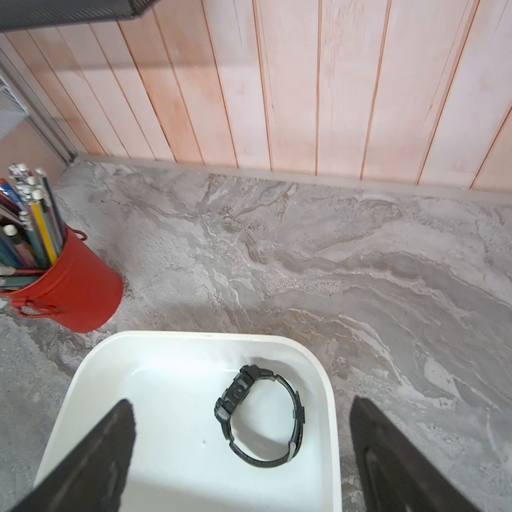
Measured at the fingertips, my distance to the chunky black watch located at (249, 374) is 7.1 inches.
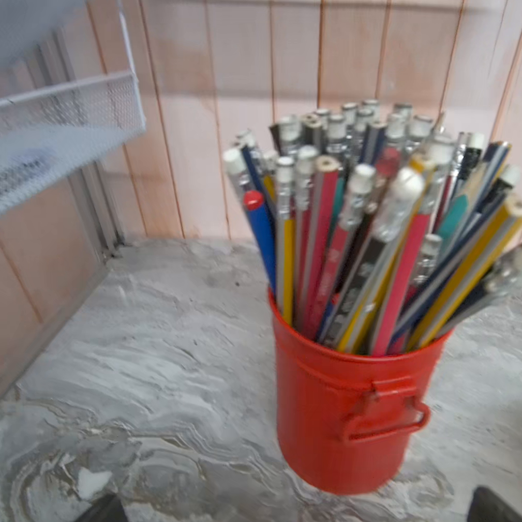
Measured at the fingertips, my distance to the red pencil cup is 2.8 inches.
